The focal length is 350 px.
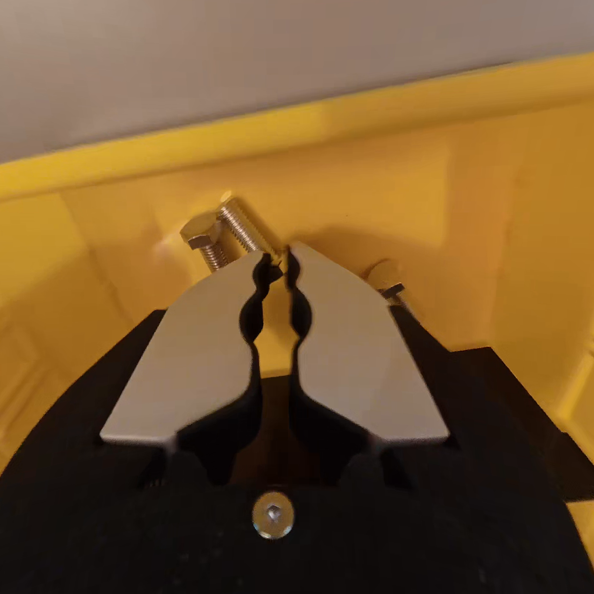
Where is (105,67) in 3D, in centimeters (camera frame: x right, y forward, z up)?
(-6.9, 11.7, 8.2)

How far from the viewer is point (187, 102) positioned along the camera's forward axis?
12.5 centimetres

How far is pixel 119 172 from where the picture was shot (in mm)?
40

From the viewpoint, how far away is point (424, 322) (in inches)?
7.20

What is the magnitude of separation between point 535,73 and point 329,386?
2.35 inches

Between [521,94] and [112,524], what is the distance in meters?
0.073

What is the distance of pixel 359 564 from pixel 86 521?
1.50 inches

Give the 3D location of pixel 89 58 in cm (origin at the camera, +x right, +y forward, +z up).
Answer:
(-7.3, 11.5, 8.5)

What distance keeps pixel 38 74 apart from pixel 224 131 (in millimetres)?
133

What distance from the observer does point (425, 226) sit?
6.03 inches

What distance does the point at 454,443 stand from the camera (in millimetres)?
66

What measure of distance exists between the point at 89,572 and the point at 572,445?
169 mm

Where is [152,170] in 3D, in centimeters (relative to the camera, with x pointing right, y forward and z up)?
(-1.8, 4.0, 1.5)

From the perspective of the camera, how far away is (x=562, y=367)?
145mm

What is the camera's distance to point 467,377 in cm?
7.8

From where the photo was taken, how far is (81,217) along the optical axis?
143 mm

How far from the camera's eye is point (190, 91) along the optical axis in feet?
0.404

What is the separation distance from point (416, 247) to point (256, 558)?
0.137 meters
